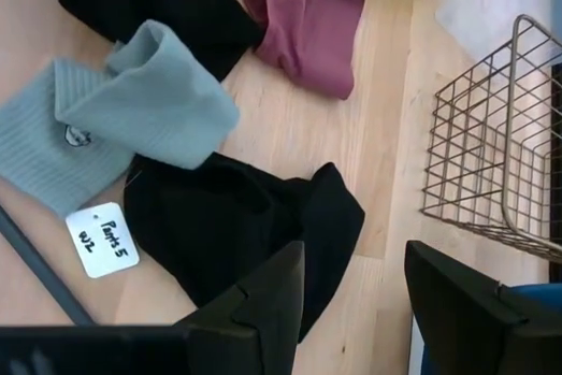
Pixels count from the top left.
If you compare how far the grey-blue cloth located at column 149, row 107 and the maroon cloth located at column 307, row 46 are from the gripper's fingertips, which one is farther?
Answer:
maroon cloth
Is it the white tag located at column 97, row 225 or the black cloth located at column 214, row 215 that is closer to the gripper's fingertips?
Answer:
black cloth
